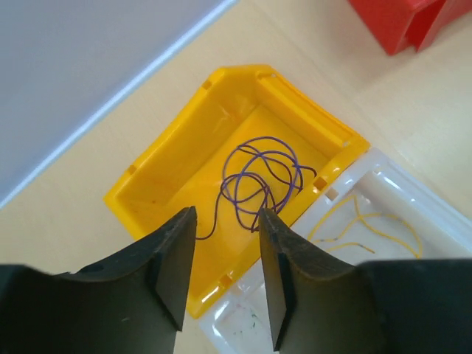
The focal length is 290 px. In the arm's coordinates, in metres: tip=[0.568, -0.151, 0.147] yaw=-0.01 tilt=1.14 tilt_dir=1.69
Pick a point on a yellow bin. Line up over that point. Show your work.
Yellow bin: at (243, 103)
Going straight down, the gripper lands at: (268, 228)
Error right in the picture ≈ -0.013 m
Error up in the picture ≈ 0.112 m
Picture right, in the arm's axes = (cos(yaw), sin(yaw)) = (cos(-0.01), sin(-0.01)) = (1.000, -0.010)
Picture up, in the arm's axes = (-sin(yaw), cos(yaw)) = (0.010, 1.000)
Move = error right × picture right + error up × picture up = -0.013 × (1.000, -0.010) + 0.112 × (0.010, 1.000) = (-0.012, 0.112) m
Target = tip + move = (0.568, -0.151) + (-0.012, 0.112) = (0.556, -0.039) m
Length of the move = √((-0.012)² + 0.112²) = 0.113 m
Lined up to begin with (within 0.02 m)? 0.113 ≥ 0.02, so no
